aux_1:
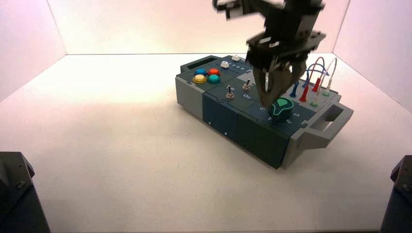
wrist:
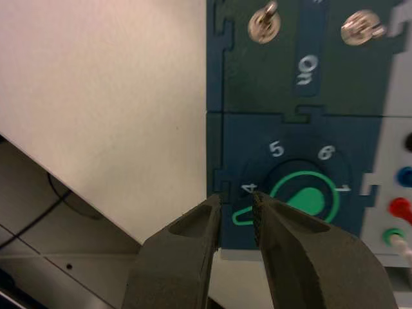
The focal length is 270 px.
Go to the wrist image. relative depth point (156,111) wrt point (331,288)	19.8 centimeters.
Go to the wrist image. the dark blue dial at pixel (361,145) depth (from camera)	16.9 centimeters.
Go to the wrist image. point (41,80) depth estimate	26.8 centimeters.
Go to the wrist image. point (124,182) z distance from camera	29.2 centimeters.
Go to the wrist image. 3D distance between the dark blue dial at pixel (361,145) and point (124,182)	22.4 centimeters.
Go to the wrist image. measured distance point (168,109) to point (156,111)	1.1 centimeters.
